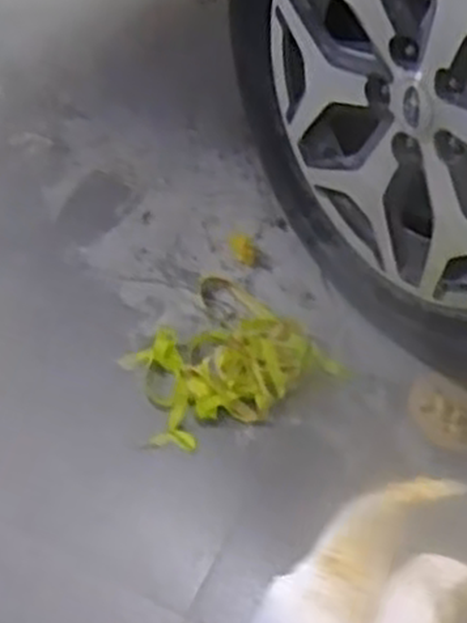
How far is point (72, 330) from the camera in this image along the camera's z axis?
1.196 meters

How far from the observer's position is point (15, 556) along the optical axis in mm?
997

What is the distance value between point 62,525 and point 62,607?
0.096 metres

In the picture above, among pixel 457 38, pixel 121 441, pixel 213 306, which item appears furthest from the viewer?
pixel 213 306

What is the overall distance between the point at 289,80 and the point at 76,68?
0.544 meters

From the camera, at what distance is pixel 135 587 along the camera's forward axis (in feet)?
3.223

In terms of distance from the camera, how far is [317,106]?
112.0cm

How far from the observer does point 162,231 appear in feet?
4.327

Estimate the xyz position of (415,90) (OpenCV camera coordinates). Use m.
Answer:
(0.191, -0.230, 0.985)

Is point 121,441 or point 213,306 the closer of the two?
point 121,441

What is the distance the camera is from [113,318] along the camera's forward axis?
121.0 centimetres

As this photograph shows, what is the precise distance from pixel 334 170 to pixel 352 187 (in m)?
0.033

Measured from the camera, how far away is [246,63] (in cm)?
115.5

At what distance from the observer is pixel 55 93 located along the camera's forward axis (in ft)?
4.951

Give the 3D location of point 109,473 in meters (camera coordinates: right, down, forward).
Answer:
(-0.145, 0.188, 1.063)

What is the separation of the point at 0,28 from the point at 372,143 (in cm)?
82.3

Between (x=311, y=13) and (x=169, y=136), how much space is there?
0.432m

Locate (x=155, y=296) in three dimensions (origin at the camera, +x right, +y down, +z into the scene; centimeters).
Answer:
(-10.6, -2.0, 124.1)

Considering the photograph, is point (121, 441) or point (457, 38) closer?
point (457, 38)

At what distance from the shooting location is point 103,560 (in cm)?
99.6

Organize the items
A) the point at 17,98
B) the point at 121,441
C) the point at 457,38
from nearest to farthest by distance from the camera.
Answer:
the point at 457,38
the point at 121,441
the point at 17,98
